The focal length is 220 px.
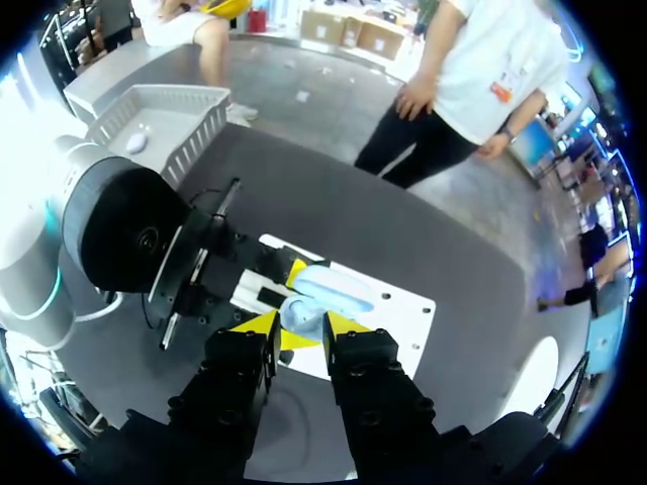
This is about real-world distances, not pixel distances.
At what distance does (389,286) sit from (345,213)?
13.2cm

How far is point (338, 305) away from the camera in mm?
114

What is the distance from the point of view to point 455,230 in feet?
1.18

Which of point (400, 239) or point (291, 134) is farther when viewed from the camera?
point (291, 134)

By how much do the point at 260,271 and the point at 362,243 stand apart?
0.22 metres

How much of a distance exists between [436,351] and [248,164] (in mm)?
452

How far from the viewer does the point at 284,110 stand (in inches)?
55.75

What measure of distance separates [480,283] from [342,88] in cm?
197.2

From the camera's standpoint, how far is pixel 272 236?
0.977 feet

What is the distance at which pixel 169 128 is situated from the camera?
345mm

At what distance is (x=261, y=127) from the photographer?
1314mm

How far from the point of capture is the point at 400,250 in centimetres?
32.7

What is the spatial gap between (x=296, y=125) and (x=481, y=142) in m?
1.20

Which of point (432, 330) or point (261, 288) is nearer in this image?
point (261, 288)

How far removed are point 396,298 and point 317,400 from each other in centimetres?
19.0

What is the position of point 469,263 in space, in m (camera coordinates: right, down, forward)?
(0.318, 0.055, 0.342)

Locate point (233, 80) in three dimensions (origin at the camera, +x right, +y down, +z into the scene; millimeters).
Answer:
(-733, -1466, 1524)

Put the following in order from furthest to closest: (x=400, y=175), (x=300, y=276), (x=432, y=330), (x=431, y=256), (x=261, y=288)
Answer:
1. (x=400, y=175)
2. (x=431, y=256)
3. (x=432, y=330)
4. (x=261, y=288)
5. (x=300, y=276)

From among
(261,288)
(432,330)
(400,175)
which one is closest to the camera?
(261,288)

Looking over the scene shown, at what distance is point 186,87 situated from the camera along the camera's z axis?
297 mm

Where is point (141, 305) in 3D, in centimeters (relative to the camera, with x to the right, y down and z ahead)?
(-25.7, 10.6, 23.5)

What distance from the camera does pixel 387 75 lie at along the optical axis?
1.91 m

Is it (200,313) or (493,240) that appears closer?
(200,313)
